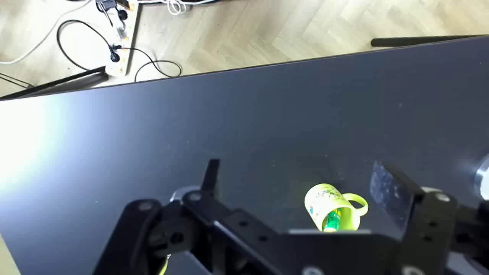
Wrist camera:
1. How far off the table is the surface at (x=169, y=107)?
The surface at (x=169, y=107) is 0 millimetres above the table.
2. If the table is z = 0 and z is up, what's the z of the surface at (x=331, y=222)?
Measured up from the table, the surface at (x=331, y=222) is at 89 millimetres.
